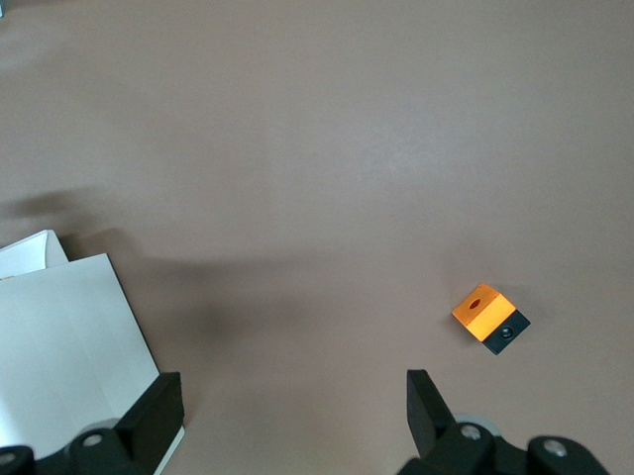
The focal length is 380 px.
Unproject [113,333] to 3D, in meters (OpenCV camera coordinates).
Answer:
(-0.322, 0.148, 0.595)

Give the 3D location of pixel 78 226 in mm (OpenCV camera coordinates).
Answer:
(-415, -22, 656)

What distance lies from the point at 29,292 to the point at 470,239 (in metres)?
0.629

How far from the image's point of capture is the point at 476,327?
566 millimetres

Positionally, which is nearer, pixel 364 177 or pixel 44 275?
pixel 44 275

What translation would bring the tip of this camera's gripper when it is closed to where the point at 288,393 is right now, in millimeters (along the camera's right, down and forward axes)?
(-43, 212, 509)

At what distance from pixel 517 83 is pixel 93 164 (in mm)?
701

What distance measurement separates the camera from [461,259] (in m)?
0.628

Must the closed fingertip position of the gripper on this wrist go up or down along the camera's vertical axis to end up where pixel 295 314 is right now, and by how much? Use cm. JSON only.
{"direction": "down", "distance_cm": 6.8}

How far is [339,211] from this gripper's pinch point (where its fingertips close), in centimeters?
48.0

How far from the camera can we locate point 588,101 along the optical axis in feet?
1.928

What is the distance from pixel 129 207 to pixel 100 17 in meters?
0.308

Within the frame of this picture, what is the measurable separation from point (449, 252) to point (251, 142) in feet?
1.217

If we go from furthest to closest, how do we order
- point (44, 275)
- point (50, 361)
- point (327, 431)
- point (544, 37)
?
point (327, 431)
point (544, 37)
point (44, 275)
point (50, 361)

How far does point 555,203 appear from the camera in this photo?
609 mm

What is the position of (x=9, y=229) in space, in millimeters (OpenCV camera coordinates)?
(-541, -18, 663)

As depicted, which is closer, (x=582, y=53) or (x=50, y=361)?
(x=50, y=361)

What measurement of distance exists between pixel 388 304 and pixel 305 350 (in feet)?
0.539

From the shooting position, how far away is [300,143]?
62.0 centimetres

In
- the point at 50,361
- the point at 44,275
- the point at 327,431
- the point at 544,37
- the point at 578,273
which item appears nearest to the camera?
the point at 50,361

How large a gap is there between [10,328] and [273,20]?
1.813ft

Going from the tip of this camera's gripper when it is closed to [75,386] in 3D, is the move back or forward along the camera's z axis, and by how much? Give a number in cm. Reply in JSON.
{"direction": "forward", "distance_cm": 32.9}

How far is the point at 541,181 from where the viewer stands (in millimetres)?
606

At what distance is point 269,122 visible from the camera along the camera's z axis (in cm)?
61.8

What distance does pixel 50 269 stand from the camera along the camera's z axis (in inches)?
20.30

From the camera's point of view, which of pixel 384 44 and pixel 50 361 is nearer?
pixel 50 361

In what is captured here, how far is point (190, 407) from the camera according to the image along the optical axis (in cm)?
68.5
